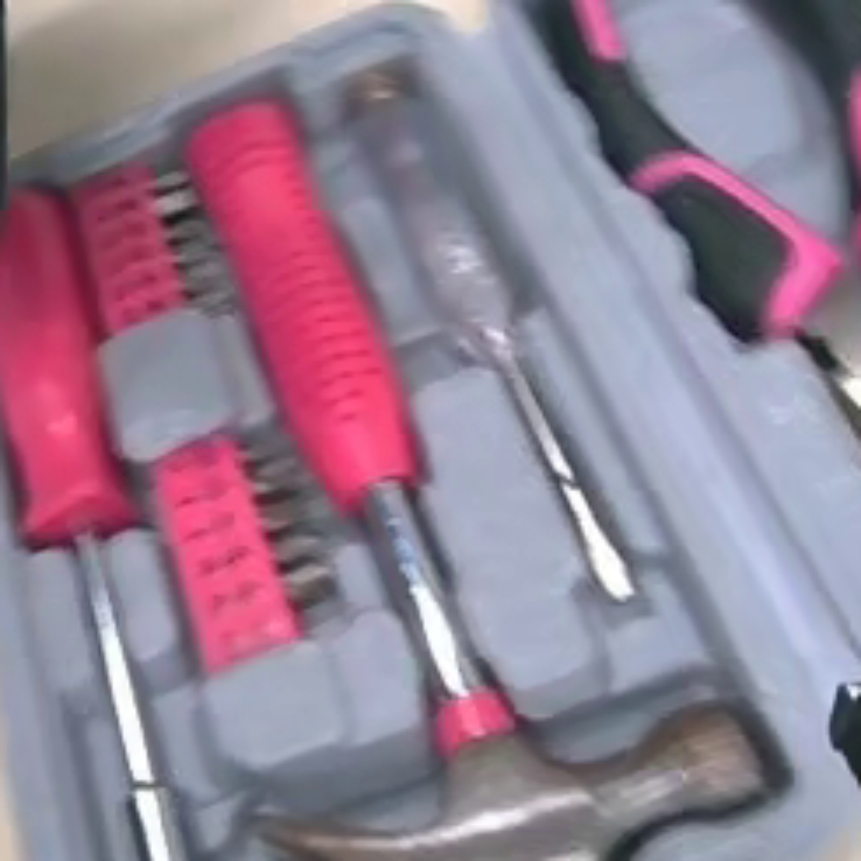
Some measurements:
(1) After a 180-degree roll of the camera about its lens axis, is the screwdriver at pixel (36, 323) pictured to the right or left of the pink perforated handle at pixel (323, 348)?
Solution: right
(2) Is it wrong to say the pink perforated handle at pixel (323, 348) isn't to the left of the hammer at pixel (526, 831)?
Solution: yes
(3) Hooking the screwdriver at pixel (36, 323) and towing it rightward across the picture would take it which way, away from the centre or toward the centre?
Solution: toward the centre
